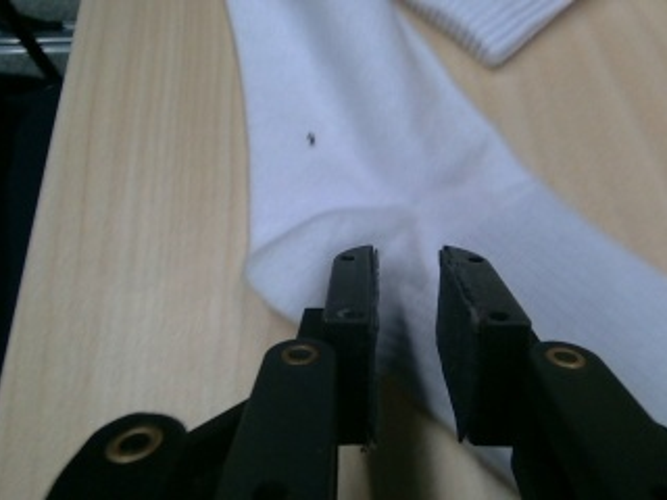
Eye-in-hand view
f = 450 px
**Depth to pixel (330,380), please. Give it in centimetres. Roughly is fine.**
about 6cm

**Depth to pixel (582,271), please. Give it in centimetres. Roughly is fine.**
about 11cm

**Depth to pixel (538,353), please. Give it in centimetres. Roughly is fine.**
about 7cm

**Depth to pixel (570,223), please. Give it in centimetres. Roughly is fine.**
about 13cm

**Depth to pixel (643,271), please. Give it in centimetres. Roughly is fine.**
about 12cm

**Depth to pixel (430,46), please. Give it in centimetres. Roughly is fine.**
about 16cm

